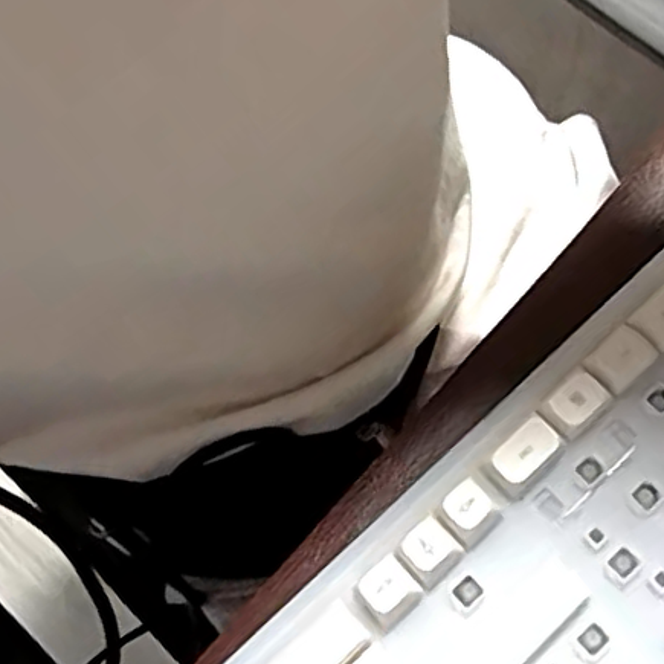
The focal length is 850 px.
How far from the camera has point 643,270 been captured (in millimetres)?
307

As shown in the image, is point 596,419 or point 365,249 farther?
point 365,249

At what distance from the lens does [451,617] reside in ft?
0.911

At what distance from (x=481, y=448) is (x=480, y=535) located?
0.097 ft

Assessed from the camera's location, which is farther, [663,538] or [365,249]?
[365,249]

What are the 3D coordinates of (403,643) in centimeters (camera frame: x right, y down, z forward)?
(2.4, 10.2, 27.6)

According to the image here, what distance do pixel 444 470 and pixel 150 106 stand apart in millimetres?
155

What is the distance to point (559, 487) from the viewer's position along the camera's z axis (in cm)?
28.8

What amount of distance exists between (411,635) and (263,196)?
5.94 inches

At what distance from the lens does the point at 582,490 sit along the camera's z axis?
28.6cm

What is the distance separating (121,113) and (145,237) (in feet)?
0.183

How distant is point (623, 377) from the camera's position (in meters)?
0.291

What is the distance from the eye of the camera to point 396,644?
0.276 meters

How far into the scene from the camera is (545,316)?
0.319 m

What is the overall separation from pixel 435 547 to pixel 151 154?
15.1cm

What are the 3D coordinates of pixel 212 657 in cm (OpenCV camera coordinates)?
(-4.0, 11.1, 29.3)

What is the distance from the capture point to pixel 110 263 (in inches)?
10.42

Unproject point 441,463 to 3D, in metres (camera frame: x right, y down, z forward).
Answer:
(0.040, 0.046, 0.295)

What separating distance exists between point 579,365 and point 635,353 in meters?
0.020

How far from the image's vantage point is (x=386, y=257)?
0.345 m
